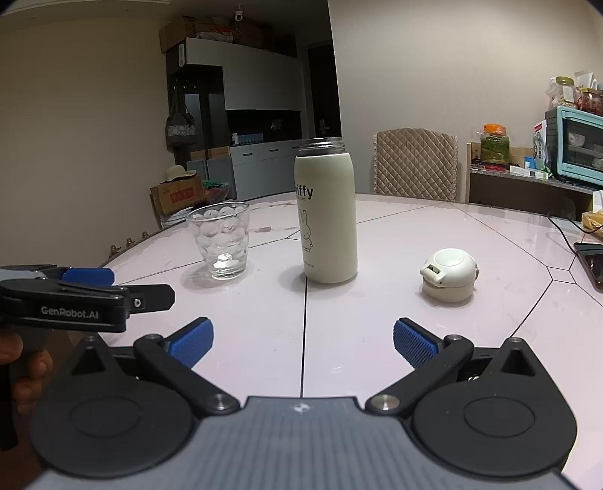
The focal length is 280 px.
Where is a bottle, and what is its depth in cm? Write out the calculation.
Position in the image: (327, 215)
Edge pixels: (321, 138), (331, 284)
Apparent size = √((331 − 321)² + (284 − 138)²) = 146 px
Actual size ≈ 16.4 cm
Distance = focal length × actual size / apparent size = 280 × 16.4 / 146 = 31.5 cm
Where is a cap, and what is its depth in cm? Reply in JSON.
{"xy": [448, 274], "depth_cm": 25.9}
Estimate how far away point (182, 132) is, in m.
2.195
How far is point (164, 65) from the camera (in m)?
1.965
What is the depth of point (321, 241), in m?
0.306
